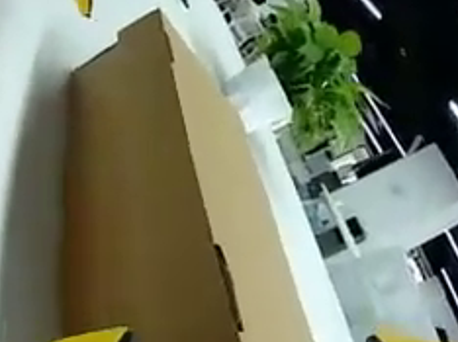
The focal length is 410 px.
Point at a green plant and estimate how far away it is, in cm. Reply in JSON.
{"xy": [310, 55], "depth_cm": 83.8}
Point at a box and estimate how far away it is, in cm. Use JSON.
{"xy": [175, 256], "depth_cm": 18.1}
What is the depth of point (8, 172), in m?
0.208
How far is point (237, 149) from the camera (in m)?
0.331
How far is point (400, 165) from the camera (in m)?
5.141
